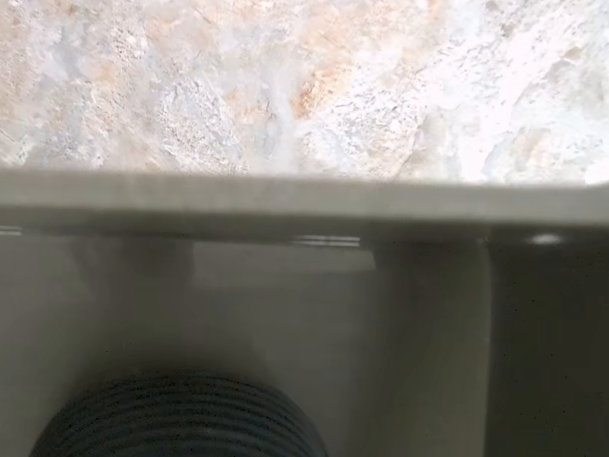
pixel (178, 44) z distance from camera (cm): 24.5
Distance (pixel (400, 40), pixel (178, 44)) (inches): 4.3
